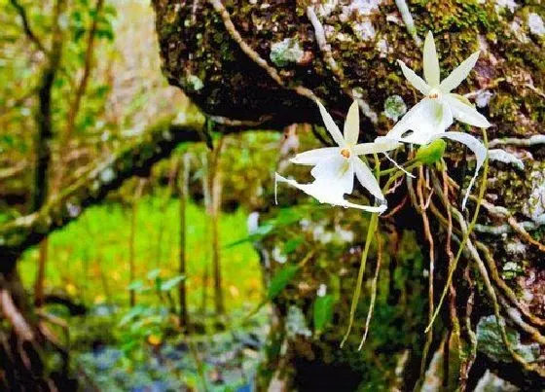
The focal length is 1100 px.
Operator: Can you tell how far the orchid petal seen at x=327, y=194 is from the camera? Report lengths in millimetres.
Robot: That's 643 mm.
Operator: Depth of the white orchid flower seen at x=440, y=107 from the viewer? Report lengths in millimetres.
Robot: Its depth is about 652 mm.
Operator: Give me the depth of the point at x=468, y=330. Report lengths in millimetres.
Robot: It's about 750 mm away.
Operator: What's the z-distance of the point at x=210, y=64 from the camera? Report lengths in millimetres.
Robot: I'd estimate 781 mm.
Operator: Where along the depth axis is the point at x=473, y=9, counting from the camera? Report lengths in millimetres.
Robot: It's about 743 mm away.
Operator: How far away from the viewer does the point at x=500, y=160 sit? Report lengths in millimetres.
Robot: About 733 mm.
